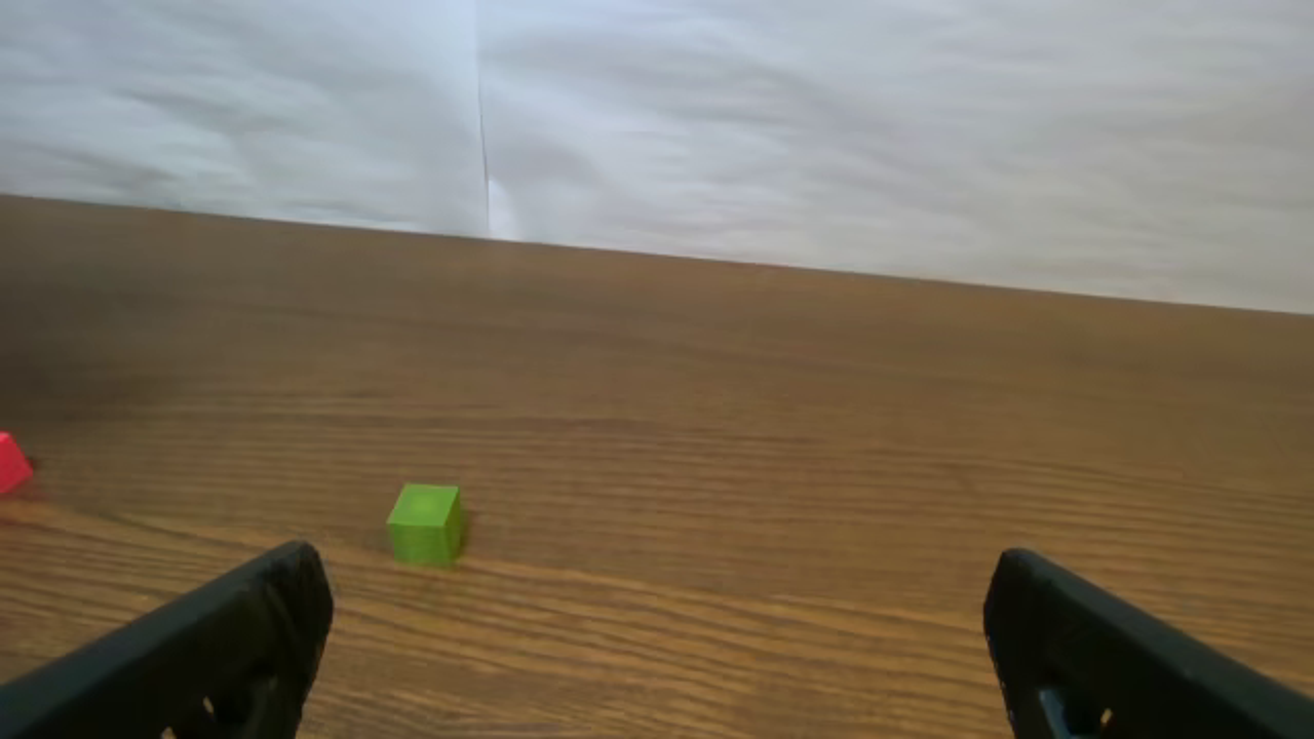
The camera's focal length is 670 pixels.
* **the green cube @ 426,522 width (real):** 3.3 cm.
